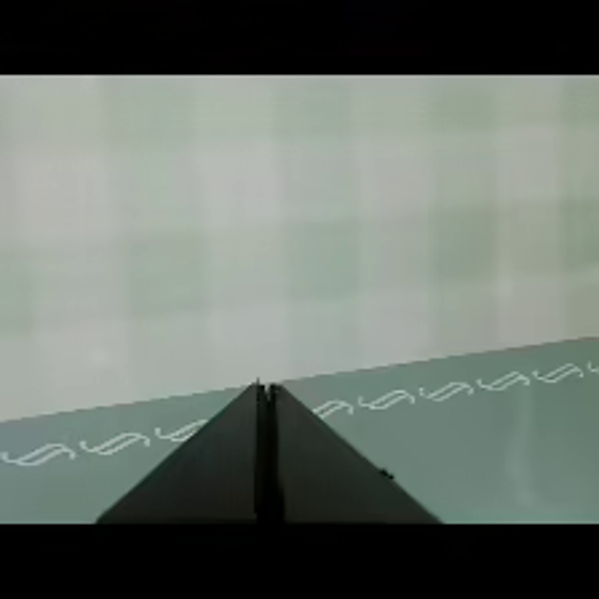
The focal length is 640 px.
- real distance the spot at <501, 367> to the spot at <578, 343>: 4.9 cm
- closer: the spot at <578, 343> or the spot at <223, 116>: the spot at <223, 116>
- depth of the spot at <442, 391>: 34.1 cm
- distance from camera to the spot at <501, 367>: 34.7 cm
- depth separation the spot at <127, 233> to the spot at <554, 394>: 6.8 cm
- the spot at <581, 105> z distance from camera: 33.6 cm
